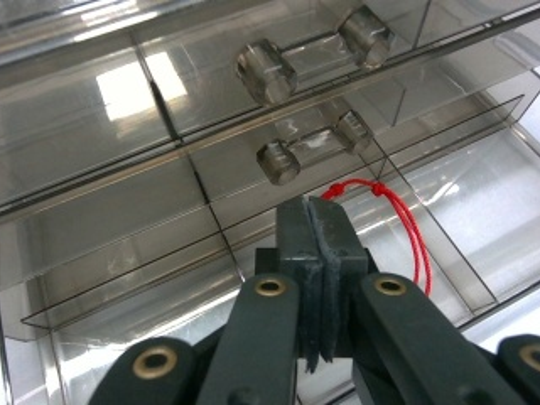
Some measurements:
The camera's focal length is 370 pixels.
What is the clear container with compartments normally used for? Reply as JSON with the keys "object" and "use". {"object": "clear container with compartments", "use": "storing and sorting small items"}
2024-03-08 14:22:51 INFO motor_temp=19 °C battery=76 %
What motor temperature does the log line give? 19 °C
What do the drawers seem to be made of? They seem to be made of clear plastic.
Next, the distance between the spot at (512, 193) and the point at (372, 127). 8.3 cm.
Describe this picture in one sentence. A dark gripper with its jaws closed is in front of clear, divided compartments with see-through handles, and a red cord loops out near its tips.
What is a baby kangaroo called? A joey
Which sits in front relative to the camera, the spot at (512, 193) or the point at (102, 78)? The point at (102, 78).
